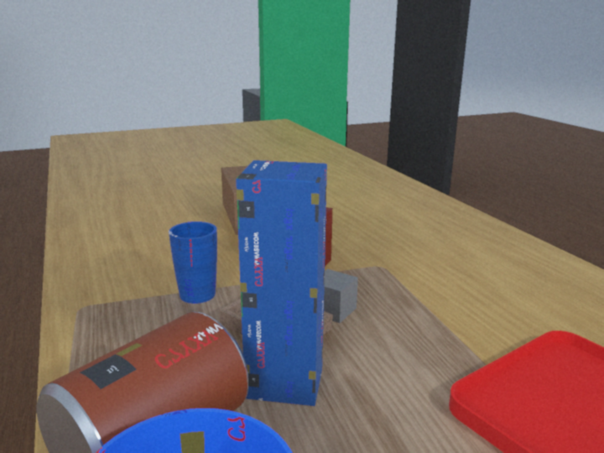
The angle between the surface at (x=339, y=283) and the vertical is 90 degrees.
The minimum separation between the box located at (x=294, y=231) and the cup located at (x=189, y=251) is 11.1 centimeters.
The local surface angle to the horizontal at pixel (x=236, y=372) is 71 degrees.
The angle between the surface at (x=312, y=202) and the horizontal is 90 degrees.
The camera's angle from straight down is 68 degrees.
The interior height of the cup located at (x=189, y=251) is 6.5 centimeters.
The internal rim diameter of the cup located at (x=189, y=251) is 3.9 centimeters.
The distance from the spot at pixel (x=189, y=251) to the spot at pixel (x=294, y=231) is 18.8 centimeters.
